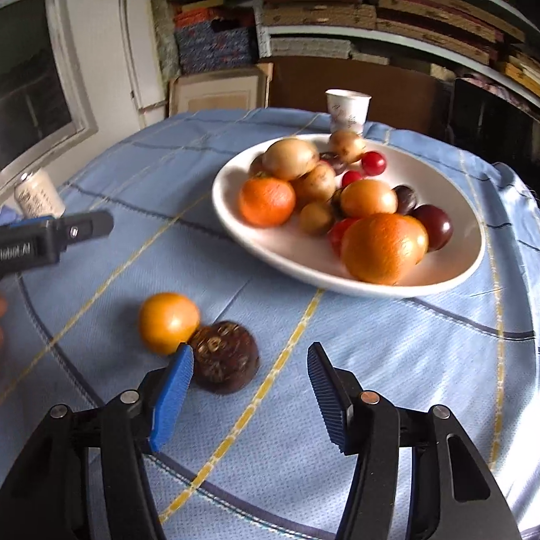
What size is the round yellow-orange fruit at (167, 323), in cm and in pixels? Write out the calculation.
Actual size ≈ 3.3 cm
Edges: (142, 304), (189, 339)
Apparent size = √((189 - 142)² + (339 - 304)²) = 59 px
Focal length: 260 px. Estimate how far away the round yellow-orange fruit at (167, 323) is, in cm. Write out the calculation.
Distance from the camera = focal length × actual size / apparent size = 260 × 3.3 / 59 = 14.5 cm
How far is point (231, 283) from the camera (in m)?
0.186
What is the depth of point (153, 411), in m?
0.070
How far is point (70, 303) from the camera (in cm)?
19.0
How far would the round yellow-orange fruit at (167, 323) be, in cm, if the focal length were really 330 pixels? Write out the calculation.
Distance from the camera = focal length × actual size / apparent size = 330 × 3.3 / 59 = 18.5 cm
